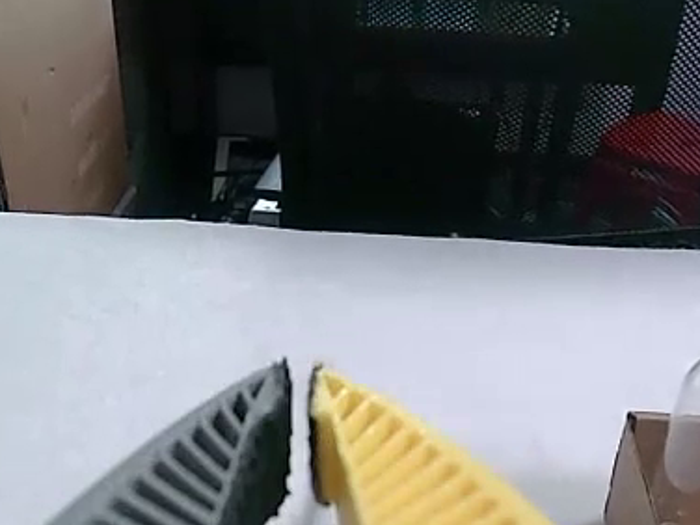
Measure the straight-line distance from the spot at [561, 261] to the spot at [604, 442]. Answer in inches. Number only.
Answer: 5.7
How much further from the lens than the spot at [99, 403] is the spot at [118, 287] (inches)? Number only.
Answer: 3.2
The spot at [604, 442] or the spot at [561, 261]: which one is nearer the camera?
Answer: spot at [604, 442]
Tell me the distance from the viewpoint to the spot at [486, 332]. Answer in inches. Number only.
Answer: 17.8
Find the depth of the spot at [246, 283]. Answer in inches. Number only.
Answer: 19.2
